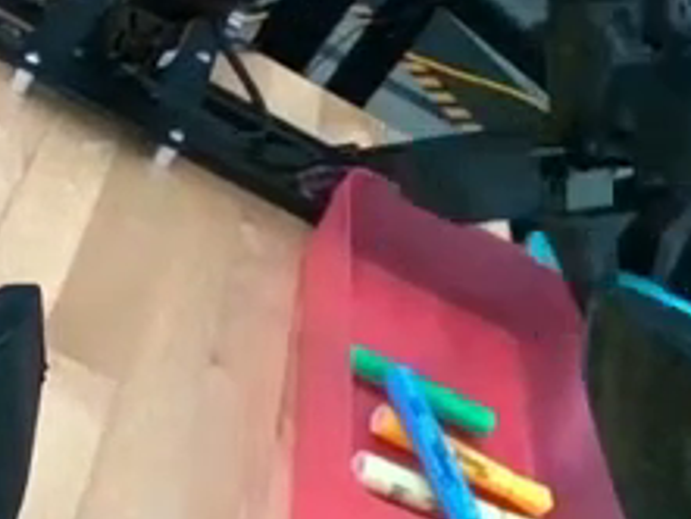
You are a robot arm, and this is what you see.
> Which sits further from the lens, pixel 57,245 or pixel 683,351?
The farther one is pixel 57,245.
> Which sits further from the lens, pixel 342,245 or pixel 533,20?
The farther one is pixel 533,20.
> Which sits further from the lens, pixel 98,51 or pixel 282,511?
The farther one is pixel 98,51.
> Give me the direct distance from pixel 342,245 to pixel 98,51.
Just about 21.2 cm.
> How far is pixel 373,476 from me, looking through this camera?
It's 58.0 cm away.
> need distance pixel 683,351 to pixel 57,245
Roughly 52.2 cm.
